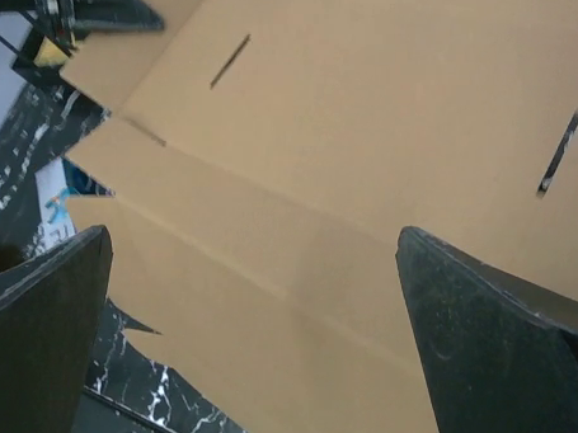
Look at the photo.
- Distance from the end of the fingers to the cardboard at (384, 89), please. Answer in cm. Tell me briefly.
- 22.7 centimeters away.
